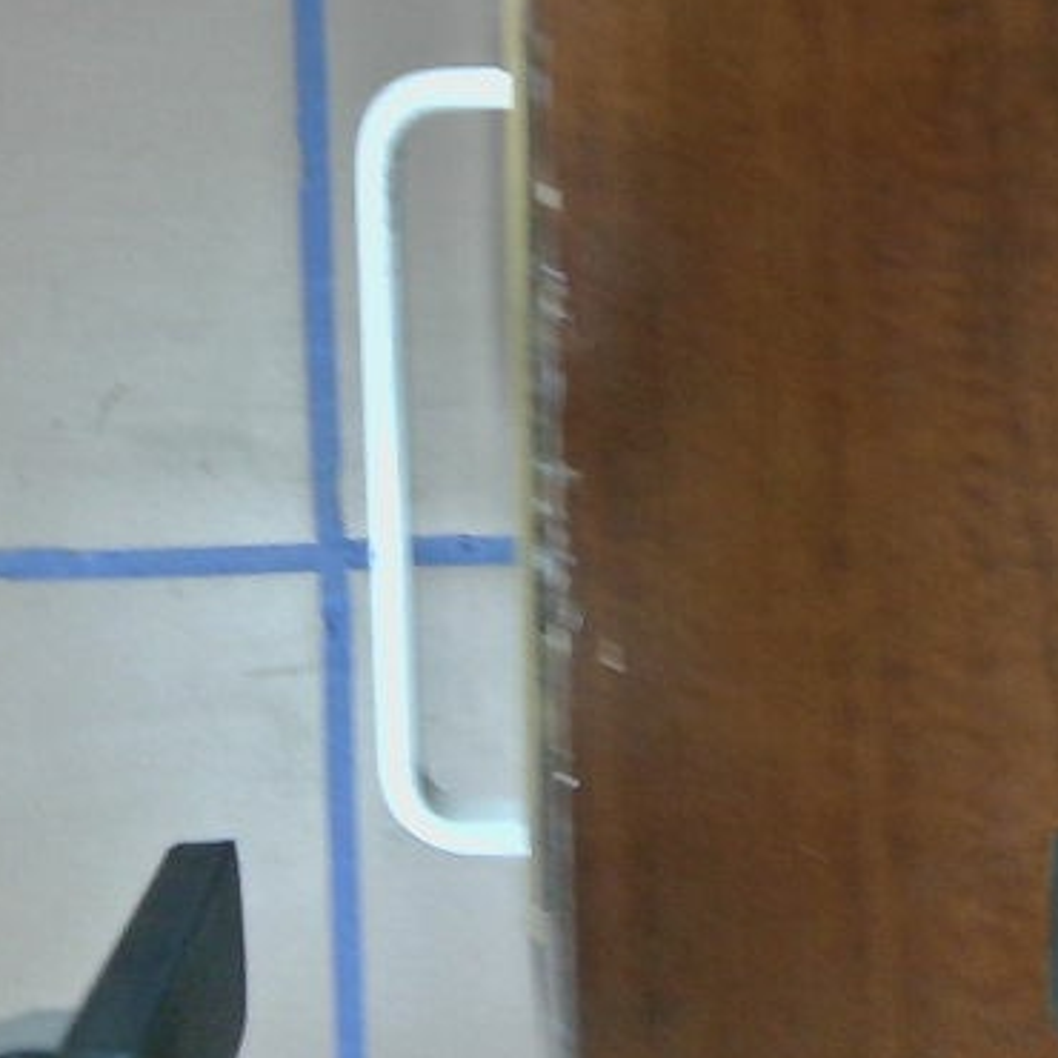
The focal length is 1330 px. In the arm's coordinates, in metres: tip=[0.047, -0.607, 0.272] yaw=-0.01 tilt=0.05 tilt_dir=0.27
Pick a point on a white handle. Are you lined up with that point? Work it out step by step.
White handle: at (464, 827)
Going straight down, the gripper lands at: (588, 679)
Gap right in the picture: about -0.027 m
Gap up in the picture: about -0.123 m
Picture right, in the arm's axes = (cos(yaw), sin(yaw)) = (cos(-0.01), sin(-0.01)) = (1.000, -0.010)
Picture up, in the arm's axes = (-sin(yaw), cos(yaw)) = (0.010, 1.000)
Move = gap right * picture right + gap up * picture up = -0.027 * (1.000, -0.010) + (-0.123) * (0.010, 1.000) = (-0.028, -0.123) m
Goal = tip + move = (0.047, -0.607) + (-0.028, -0.123) = (0.019, -0.730) m
Distance to move = sqrt((-0.028)^2 + (-0.123)^2) = 0.126 m
Lined up (within 0.02 m)? 0.126 >= 0.02, so no
